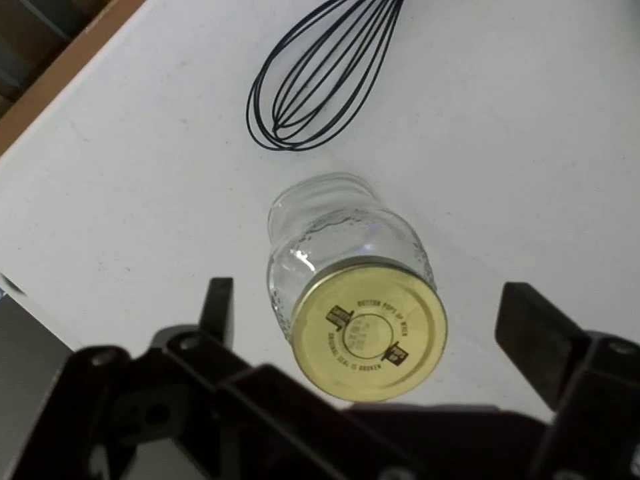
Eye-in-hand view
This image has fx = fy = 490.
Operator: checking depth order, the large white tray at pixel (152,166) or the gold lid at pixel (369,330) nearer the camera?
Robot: gold lid
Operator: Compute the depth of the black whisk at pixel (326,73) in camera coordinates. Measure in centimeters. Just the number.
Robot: 34.4
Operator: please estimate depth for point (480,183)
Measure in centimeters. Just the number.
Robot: 37.8
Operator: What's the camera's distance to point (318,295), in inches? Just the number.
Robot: 8.0
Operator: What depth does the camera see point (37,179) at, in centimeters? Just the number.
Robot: 35.3
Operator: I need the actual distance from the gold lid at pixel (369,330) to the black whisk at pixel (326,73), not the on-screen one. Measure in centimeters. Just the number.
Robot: 20.8
